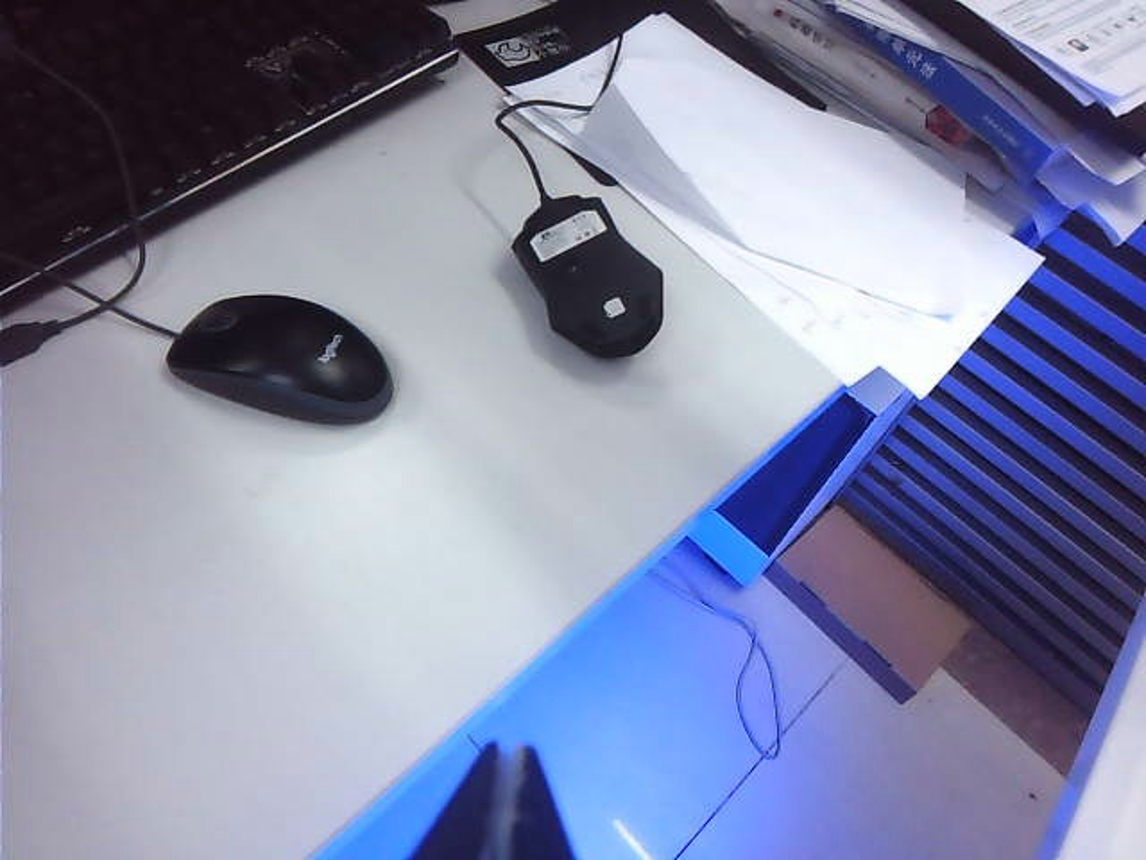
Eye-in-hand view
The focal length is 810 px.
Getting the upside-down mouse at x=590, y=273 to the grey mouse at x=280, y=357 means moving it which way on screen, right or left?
left
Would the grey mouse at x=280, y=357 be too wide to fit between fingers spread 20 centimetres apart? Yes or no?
No
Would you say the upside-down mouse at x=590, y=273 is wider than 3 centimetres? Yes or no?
Yes
